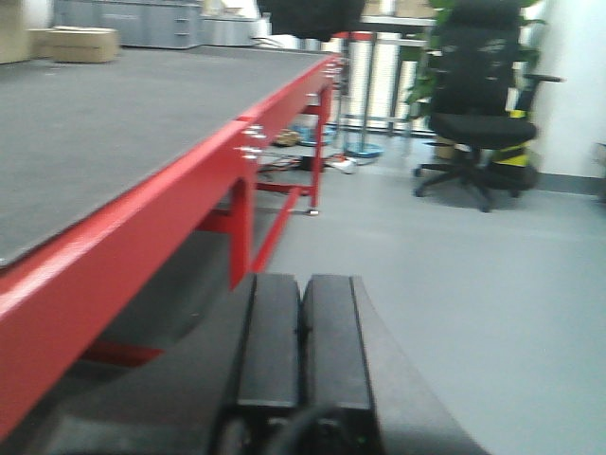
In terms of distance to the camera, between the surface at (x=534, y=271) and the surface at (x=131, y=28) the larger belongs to the surface at (x=131, y=28).
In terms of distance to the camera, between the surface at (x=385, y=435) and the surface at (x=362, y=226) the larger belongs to the surface at (x=362, y=226).
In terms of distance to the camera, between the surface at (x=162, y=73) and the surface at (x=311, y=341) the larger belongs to the surface at (x=162, y=73).
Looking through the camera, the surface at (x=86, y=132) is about 0.8m away.
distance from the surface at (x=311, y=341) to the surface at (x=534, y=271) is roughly 2.2m
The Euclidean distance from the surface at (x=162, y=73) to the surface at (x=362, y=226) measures 1.3m.
